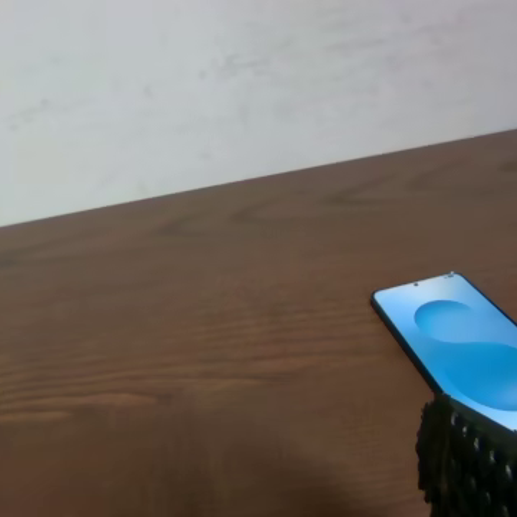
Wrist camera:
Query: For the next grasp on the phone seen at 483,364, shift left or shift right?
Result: right
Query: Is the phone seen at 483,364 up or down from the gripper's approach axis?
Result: down
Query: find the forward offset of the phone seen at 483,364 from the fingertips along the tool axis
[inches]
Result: 6.3 inches
